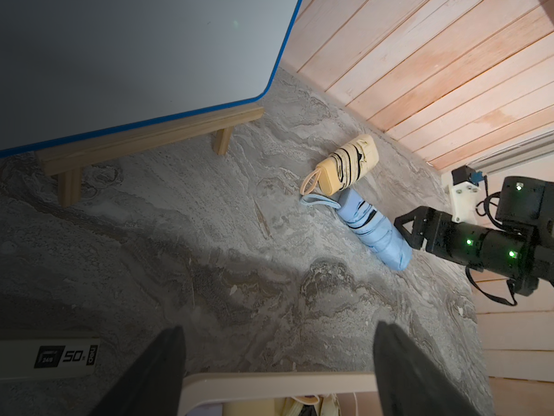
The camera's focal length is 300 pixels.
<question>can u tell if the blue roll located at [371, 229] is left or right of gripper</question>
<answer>right</answer>
